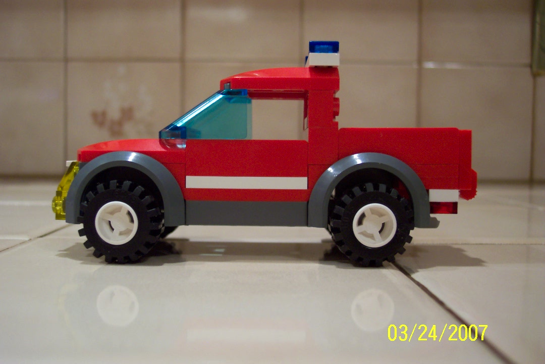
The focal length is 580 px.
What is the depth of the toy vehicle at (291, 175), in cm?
16.6
